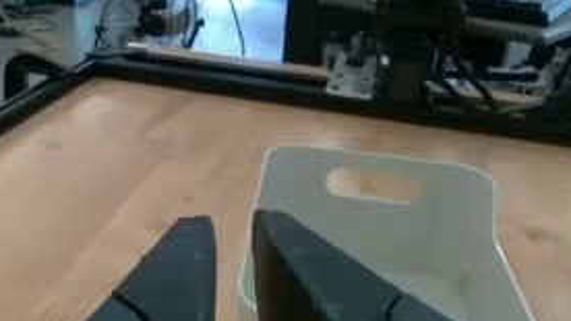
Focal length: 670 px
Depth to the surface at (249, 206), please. Approx. 21.4 in.
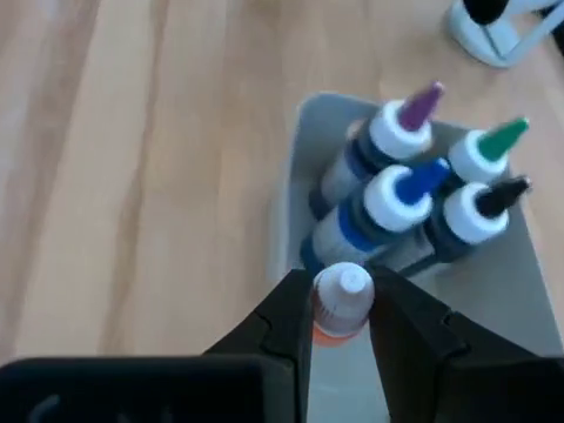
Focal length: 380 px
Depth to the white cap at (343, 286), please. Approx. 3.6 in.
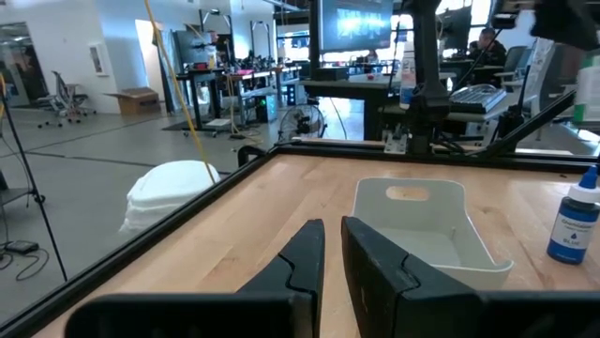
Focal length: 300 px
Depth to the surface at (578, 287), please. Approx. 13.0 in.
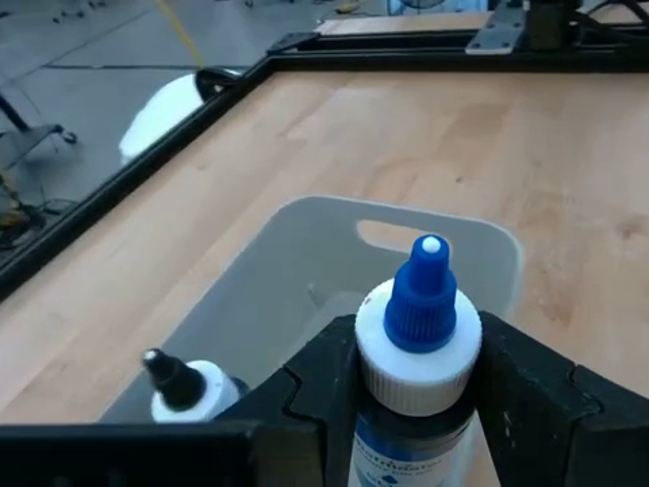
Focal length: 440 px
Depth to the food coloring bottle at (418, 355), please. Approx. 3.4 in.
